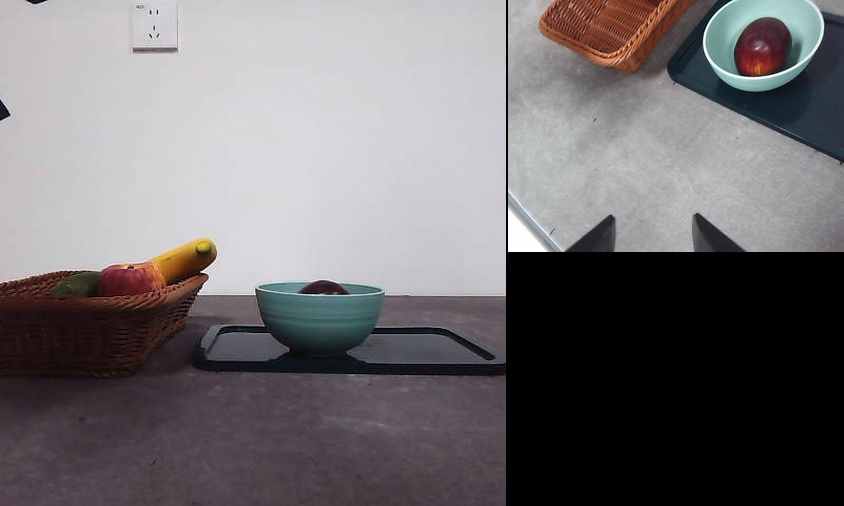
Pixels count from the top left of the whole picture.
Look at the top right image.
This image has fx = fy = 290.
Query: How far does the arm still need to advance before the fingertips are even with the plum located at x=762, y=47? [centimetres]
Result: The plum located at x=762, y=47: 21.4cm.
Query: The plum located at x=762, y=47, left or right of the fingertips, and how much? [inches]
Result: 4.4in to the right, more or less.
